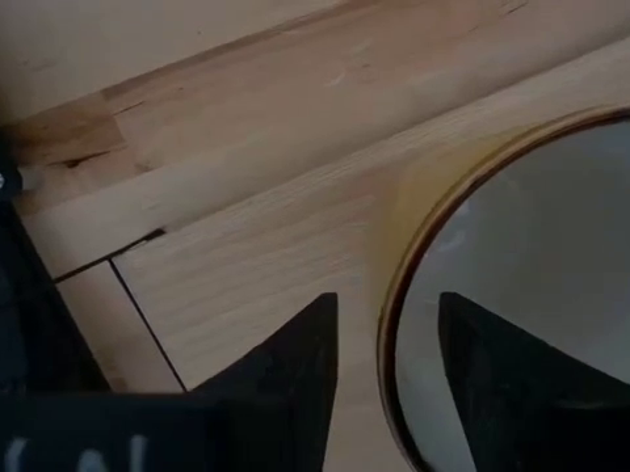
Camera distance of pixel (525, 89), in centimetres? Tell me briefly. The z-distance from the camera to pixel (525, 89) is 18.3 cm.
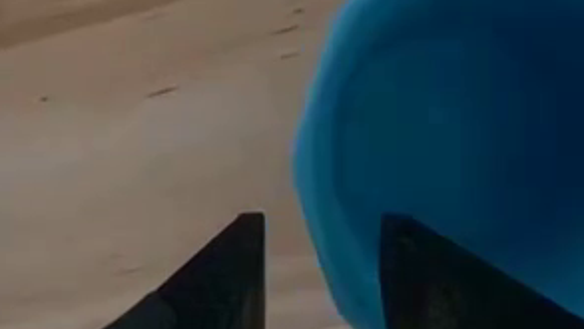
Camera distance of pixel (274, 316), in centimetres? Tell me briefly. The z-distance from the camera to pixel (274, 316) is 21.3 cm.
